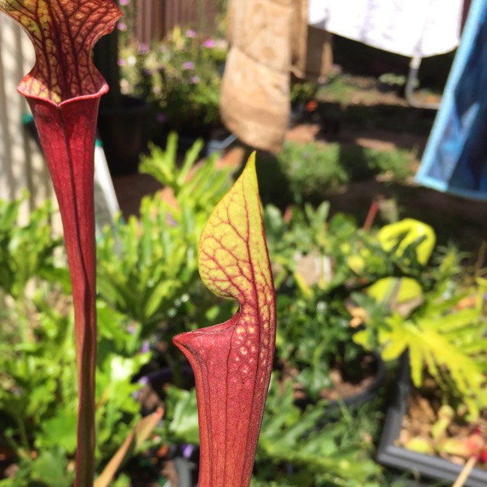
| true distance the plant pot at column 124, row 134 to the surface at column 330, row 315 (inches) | 46 |
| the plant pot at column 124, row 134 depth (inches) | 83 |
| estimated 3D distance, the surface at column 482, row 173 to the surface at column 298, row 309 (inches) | 20 |
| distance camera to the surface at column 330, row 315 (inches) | 44 |
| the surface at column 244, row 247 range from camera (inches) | 21 |
